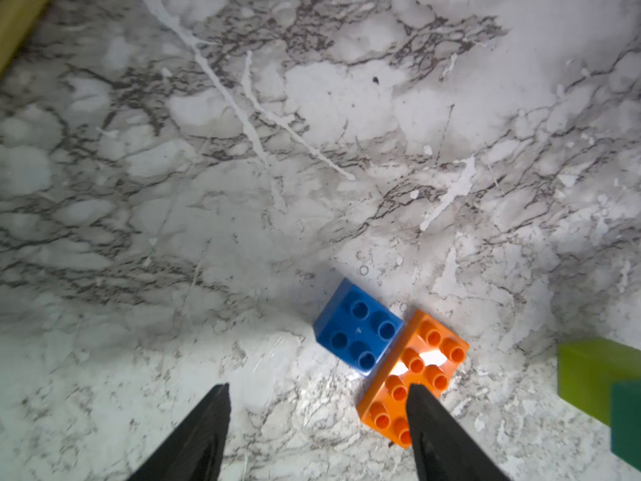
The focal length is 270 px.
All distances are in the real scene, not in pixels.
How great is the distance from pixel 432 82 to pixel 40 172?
0.629 feet

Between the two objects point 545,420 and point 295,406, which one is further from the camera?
point 545,420

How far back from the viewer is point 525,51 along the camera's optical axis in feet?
0.487

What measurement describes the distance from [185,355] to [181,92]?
0.119m

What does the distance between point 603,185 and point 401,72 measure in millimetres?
134

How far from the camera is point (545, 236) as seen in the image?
0.157 m

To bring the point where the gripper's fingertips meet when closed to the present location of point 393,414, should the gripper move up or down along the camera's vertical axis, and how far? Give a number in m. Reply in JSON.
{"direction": "down", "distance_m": 0.033}

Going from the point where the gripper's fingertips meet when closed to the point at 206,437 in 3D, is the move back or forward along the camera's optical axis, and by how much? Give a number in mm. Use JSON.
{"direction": "back", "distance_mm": 20}

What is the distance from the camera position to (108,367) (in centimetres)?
12.7

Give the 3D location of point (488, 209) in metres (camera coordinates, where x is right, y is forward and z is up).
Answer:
(0.093, 0.151, 0.016)

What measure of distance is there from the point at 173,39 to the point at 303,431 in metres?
0.193

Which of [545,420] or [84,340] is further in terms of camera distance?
[545,420]

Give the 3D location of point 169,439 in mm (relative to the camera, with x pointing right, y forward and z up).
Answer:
(-38, 67, -47)

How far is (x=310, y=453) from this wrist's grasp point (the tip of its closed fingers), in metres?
0.075

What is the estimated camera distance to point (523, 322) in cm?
15.8

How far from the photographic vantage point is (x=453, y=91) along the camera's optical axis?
0.472 ft

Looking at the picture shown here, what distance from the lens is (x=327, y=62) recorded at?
134 mm

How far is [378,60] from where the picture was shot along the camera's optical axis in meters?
0.137

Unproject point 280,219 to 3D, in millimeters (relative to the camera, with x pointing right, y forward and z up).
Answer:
(-20, 135, 10)

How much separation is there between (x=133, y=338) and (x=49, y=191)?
0.241ft

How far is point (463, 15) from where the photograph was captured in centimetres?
14.2

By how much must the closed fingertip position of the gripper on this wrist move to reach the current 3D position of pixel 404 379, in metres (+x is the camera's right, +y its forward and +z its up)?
(0.045, 0.045, -0.015)

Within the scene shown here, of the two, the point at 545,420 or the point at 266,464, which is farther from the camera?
the point at 545,420

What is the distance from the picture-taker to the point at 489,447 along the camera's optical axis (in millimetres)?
159

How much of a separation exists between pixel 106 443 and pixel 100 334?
5.2cm
